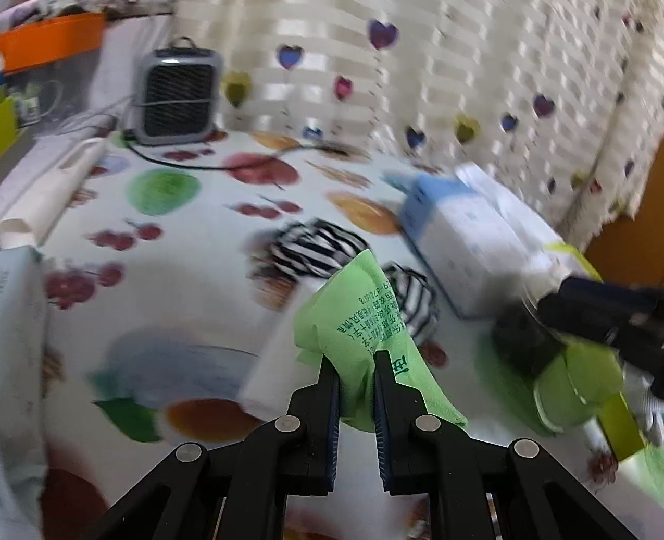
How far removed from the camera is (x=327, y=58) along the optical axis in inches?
19.35

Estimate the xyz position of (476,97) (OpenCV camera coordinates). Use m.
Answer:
(0.316, -0.388, 0.589)

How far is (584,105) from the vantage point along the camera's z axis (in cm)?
59.3

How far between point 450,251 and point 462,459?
21.2 cm

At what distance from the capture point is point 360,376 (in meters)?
0.11

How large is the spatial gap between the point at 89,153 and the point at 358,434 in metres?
0.40

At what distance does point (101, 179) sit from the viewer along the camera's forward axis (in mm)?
286

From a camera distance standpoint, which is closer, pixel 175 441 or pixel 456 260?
pixel 175 441

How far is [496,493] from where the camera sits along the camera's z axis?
5.9cm

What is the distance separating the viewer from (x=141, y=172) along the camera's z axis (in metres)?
0.31

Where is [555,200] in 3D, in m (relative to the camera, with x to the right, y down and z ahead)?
(0.697, -0.224, 0.816)

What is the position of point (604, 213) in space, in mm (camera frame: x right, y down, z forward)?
(862, -188, 739)

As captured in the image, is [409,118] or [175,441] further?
[409,118]

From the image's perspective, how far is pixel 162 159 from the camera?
0.34 meters

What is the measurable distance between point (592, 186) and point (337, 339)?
3.563 feet

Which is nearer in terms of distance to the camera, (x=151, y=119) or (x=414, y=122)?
(x=151, y=119)

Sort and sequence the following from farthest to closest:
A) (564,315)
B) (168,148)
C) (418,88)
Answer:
(418,88) > (168,148) > (564,315)

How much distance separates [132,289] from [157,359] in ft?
0.20

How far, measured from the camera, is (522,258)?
22.2cm

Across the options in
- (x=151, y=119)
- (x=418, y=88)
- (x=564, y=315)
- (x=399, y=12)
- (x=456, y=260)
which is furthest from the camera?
(x=418, y=88)

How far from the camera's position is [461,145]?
68.1 cm

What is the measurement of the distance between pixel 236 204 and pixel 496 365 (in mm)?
273

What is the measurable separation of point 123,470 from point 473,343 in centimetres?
25.2
